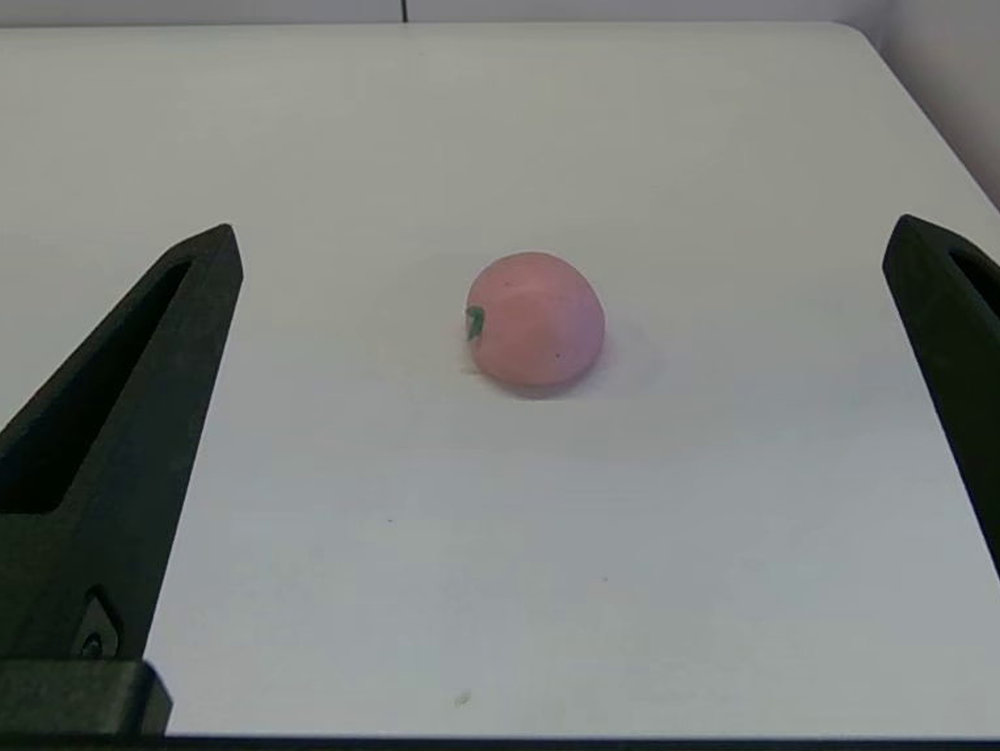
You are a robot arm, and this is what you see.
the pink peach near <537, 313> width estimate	58mm.
